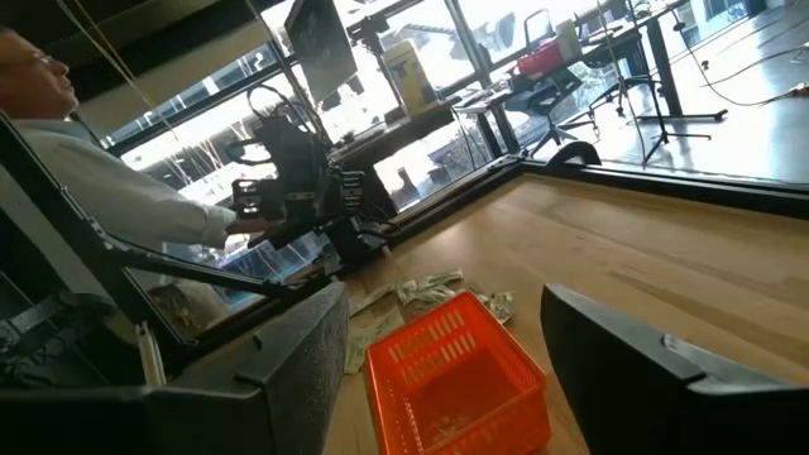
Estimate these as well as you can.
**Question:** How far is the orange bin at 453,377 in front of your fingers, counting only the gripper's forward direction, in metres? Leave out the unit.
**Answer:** 0.203

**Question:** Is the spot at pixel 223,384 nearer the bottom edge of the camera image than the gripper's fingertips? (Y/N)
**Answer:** Y

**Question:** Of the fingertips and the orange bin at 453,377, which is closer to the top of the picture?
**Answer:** the fingertips

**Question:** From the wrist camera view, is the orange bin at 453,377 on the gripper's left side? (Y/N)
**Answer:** N

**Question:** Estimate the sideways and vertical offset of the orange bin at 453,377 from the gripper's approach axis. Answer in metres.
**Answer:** right: 0.027, then down: 0.198

